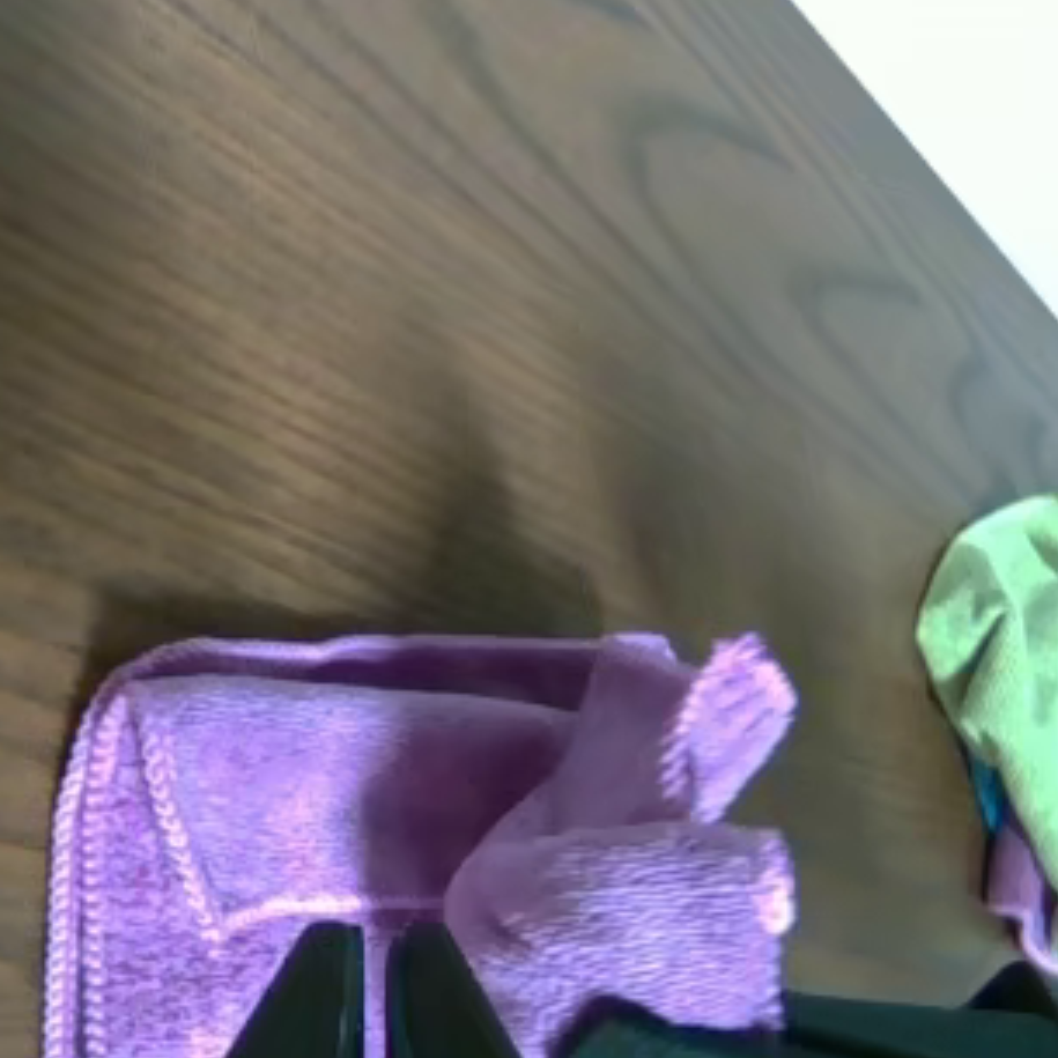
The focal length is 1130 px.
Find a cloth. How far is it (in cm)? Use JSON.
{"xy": [476, 782], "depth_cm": 22.5}
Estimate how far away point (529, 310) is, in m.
0.294
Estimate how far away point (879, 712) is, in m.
0.421
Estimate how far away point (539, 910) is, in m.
0.161
